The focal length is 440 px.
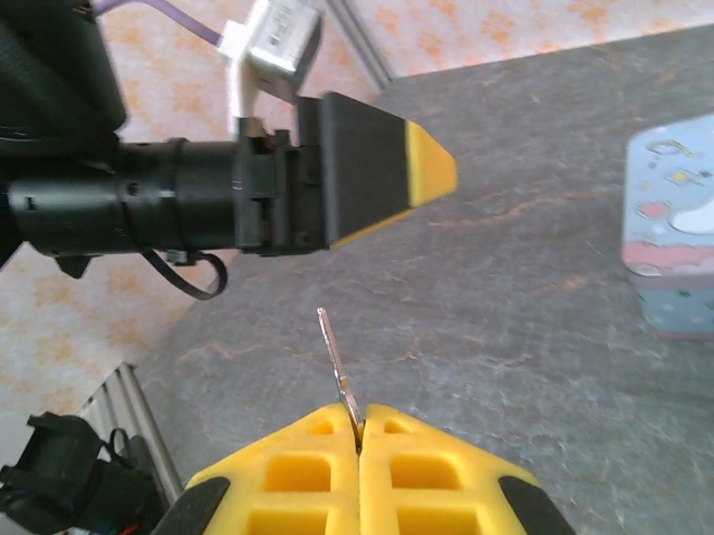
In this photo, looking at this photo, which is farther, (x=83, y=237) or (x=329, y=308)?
(x=329, y=308)

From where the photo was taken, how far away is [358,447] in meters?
0.074

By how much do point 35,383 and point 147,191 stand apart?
659 mm

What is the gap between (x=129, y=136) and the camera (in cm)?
66.4

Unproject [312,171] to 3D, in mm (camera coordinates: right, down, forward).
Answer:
(-19, -37, 174)

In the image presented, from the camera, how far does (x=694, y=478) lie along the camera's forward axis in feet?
0.767

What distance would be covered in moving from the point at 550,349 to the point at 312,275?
12.70 inches

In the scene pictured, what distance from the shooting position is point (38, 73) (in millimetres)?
155

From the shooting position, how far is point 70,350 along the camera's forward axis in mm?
679

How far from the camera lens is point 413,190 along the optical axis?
175mm

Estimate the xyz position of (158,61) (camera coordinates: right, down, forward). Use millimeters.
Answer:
(-312, -311, 665)

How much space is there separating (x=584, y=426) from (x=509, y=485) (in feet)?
0.854

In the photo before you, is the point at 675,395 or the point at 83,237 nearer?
the point at 83,237

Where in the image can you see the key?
(337, 361)

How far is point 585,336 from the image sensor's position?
0.317m

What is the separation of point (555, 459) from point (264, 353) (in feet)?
1.123

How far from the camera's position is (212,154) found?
193 mm
